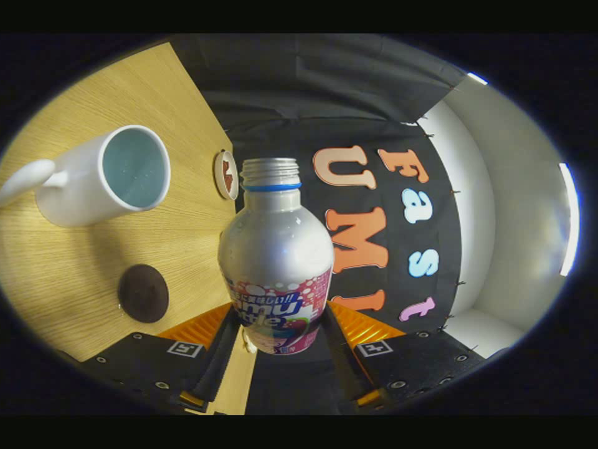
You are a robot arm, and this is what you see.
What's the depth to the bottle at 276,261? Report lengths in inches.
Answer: approx. 3.4 in
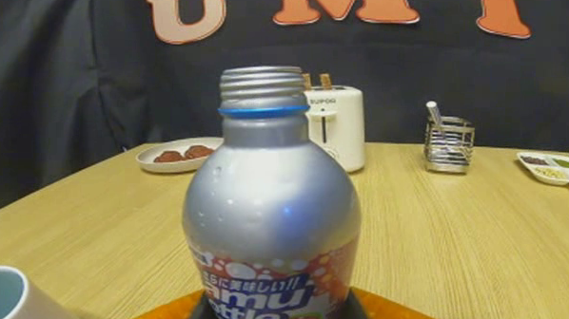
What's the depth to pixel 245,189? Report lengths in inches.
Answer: approx. 3.7 in
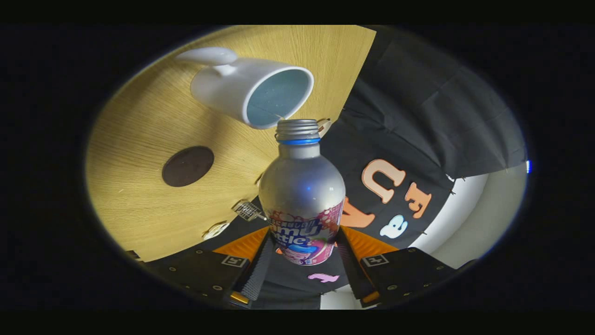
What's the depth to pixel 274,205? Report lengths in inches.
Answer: approx. 3.7 in
